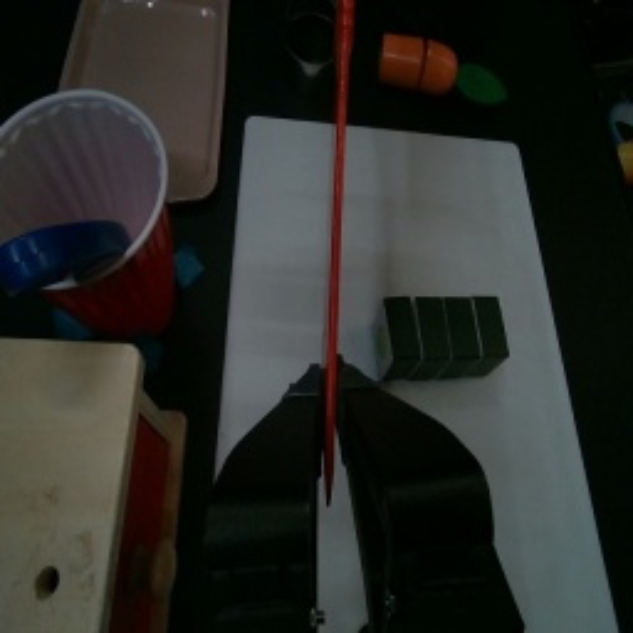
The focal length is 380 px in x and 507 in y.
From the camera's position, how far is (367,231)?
0.341m

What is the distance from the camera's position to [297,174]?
35.3 centimetres

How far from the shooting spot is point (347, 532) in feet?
0.859

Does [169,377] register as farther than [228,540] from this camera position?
Yes

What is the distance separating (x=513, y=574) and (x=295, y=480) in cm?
25.6

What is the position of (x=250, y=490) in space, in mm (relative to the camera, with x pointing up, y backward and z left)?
(-25, -75, 13)

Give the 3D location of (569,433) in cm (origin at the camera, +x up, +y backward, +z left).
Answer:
(-6.5, -29.4, -19.7)

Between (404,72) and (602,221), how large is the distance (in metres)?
0.223

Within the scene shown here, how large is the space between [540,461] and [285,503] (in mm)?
280

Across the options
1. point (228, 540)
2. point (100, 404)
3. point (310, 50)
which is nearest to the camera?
point (228, 540)

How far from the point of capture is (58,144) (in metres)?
0.243

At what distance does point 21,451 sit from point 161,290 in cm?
11.8

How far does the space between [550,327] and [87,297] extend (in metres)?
0.345

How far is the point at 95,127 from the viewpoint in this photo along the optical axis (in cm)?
24.6

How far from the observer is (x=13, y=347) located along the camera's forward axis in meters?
0.174

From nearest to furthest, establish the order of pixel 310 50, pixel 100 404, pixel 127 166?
pixel 100 404, pixel 127 166, pixel 310 50

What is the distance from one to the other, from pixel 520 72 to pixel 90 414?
0.482m

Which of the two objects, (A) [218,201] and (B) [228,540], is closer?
(B) [228,540]

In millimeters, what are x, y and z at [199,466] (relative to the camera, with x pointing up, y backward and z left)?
(-77, -271, 84)

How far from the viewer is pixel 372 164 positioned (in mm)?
366

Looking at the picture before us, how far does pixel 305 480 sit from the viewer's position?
0.077 meters

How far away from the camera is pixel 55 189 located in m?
0.251
